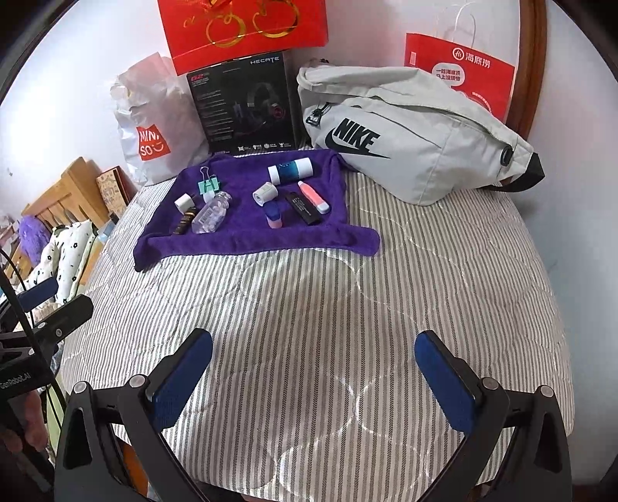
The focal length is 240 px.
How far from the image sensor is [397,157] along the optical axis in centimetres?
31.1

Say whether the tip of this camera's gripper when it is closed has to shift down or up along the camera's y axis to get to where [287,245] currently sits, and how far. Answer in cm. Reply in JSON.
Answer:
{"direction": "up", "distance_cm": 6.0}

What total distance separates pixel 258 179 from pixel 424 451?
488 millimetres

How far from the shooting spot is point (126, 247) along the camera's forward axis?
375 millimetres

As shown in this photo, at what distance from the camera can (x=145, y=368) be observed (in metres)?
0.237

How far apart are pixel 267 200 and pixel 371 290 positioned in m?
0.215

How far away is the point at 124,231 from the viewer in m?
0.404

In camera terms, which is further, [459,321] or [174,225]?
[174,225]

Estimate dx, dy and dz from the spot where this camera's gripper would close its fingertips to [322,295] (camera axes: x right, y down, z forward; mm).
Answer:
(9, 2, 157)

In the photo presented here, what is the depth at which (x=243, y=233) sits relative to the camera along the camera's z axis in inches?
11.96

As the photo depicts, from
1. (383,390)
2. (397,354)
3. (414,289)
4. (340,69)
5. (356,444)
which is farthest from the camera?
(340,69)

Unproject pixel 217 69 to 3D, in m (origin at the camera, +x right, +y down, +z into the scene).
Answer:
(-0.188, -0.377, 0.320)

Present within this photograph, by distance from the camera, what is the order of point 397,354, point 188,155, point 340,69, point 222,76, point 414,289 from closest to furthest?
point 397,354, point 414,289, point 340,69, point 222,76, point 188,155

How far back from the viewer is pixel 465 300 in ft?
0.856

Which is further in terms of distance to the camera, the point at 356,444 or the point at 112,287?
the point at 112,287

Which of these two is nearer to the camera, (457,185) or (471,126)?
(471,126)

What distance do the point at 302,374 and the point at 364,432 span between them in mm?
91

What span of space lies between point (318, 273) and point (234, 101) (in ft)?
1.284

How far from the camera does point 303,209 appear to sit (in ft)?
1.147

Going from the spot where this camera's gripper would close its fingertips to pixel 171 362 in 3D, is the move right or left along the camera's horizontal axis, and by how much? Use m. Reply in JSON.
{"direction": "left", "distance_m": 0.058}

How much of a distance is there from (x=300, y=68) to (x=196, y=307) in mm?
454

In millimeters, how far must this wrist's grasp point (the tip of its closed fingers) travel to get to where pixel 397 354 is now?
151

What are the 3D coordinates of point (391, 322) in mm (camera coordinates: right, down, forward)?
(89, 68, 258)

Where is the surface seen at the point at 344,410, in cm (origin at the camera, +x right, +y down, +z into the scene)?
(3.0, 14.8, 20.6)

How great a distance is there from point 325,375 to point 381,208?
0.262m

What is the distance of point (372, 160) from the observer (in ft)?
1.148

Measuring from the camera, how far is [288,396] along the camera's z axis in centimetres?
21.9
